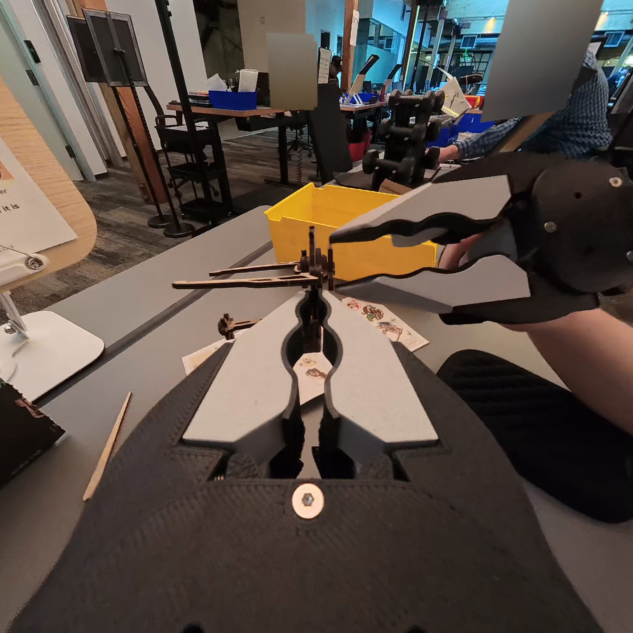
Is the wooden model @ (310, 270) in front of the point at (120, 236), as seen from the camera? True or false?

True.

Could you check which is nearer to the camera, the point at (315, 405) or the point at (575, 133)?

point at (315, 405)

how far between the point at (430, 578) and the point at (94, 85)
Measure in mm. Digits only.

5125

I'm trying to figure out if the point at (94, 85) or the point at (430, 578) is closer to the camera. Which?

point at (430, 578)

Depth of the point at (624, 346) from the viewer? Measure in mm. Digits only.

228

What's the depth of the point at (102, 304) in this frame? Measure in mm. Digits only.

413

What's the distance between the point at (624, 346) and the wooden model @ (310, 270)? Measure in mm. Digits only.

286

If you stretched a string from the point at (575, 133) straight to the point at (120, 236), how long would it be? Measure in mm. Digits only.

2827

